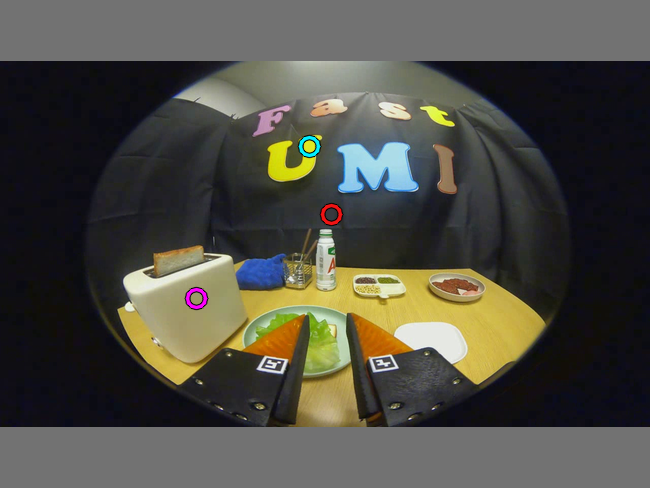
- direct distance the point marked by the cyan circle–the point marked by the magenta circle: 88 cm
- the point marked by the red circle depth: 73 cm
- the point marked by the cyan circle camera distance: 70 cm
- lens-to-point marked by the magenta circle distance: 18 cm
